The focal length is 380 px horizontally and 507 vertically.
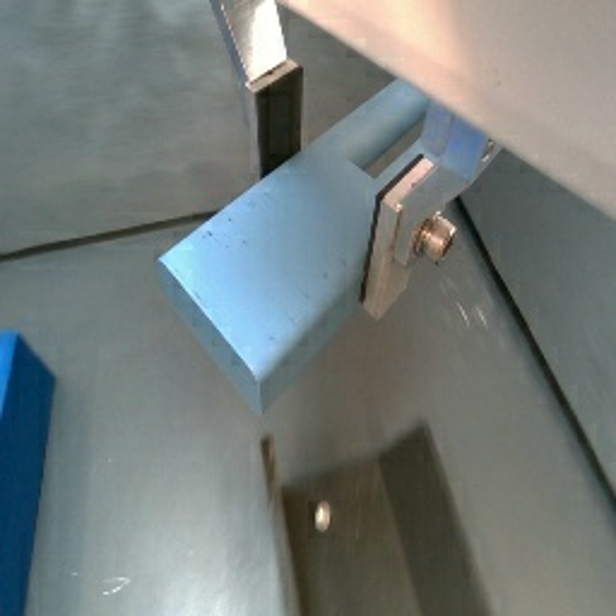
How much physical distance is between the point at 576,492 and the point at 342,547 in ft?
0.55

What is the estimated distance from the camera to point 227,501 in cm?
25.4

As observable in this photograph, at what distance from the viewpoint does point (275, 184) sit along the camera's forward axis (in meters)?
0.14

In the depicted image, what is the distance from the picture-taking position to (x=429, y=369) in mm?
300

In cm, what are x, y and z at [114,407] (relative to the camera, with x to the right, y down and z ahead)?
(-14.1, 5.5, 28.4)

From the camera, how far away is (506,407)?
286 mm

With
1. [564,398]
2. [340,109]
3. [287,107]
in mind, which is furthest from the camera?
[340,109]

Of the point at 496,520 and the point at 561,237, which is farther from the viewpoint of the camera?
the point at 561,237

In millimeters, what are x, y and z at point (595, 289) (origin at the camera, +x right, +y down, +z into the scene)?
(221, -12, 280)

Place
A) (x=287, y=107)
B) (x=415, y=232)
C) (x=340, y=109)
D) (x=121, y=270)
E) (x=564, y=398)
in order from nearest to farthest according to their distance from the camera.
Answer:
1. (x=415, y=232)
2. (x=287, y=107)
3. (x=564, y=398)
4. (x=121, y=270)
5. (x=340, y=109)

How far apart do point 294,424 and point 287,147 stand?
16.6 cm

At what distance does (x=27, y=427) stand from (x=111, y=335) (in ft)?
0.26

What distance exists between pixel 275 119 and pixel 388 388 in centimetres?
19.3

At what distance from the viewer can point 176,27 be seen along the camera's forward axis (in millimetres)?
333

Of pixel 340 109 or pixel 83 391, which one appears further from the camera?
pixel 340 109

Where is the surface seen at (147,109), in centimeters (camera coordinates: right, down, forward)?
(-13.9, -13.7, 34.0)

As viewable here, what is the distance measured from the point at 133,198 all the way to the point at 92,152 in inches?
1.76

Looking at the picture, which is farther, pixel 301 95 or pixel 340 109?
pixel 340 109

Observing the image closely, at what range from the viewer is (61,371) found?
297 millimetres

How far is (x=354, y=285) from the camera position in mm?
130

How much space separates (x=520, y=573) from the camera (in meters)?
0.23

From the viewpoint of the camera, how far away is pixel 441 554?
0.710 feet

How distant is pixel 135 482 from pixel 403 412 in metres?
0.20
